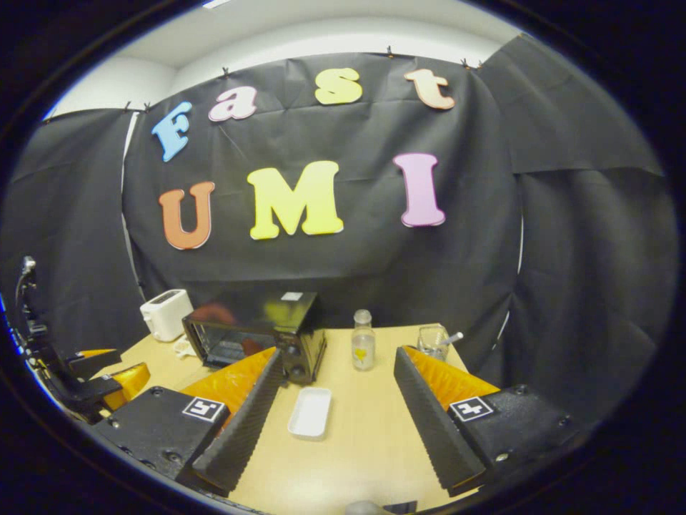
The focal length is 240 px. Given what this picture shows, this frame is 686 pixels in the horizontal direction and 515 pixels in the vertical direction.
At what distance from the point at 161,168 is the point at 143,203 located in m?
0.211

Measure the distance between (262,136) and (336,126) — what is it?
294mm

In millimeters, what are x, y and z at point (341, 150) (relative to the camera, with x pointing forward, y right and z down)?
(755, 0, -445)

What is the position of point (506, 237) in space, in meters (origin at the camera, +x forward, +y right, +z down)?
(0.724, 0.643, -0.092)

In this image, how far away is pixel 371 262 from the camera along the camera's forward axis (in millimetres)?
802

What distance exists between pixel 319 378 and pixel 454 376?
50.2 cm

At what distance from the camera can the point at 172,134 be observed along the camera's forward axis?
674mm

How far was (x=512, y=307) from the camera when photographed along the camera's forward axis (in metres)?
0.749

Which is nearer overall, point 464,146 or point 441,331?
point 441,331

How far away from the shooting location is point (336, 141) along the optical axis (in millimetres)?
750

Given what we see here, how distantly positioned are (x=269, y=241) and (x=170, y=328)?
54.6 centimetres

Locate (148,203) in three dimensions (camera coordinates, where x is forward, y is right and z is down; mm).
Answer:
(754, -908, -301)

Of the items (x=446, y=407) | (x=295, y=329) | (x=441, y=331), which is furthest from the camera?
(x=441, y=331)

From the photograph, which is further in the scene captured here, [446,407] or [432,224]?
[432,224]

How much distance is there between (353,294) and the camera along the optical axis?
82.9cm

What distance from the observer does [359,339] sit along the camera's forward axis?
1.651 ft

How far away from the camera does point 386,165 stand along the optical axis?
747 millimetres

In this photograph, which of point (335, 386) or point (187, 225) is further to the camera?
point (187, 225)

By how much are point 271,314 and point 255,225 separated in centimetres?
46.2

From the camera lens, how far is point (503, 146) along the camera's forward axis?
25.59 inches

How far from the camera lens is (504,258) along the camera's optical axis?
74.2 centimetres

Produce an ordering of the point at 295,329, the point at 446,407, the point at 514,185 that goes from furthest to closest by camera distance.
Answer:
1. the point at 514,185
2. the point at 295,329
3. the point at 446,407

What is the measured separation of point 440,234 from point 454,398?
2.509ft
